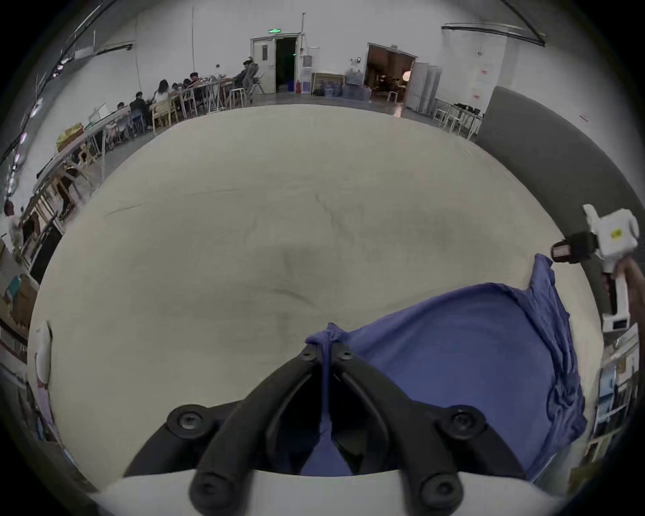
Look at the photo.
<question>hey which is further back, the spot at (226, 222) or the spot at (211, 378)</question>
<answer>the spot at (226, 222)</answer>
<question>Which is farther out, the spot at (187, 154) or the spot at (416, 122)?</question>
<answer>the spot at (416, 122)</answer>
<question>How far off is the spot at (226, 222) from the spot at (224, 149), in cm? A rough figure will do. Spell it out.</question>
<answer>thirty-two centimetres</answer>
